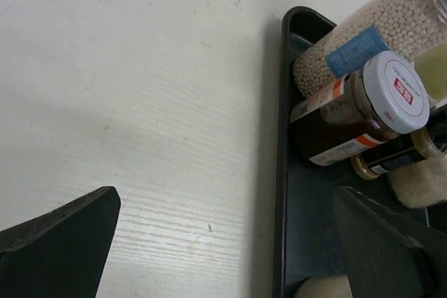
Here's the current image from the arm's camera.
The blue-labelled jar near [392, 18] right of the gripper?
yes

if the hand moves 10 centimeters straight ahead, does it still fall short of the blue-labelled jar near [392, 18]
yes

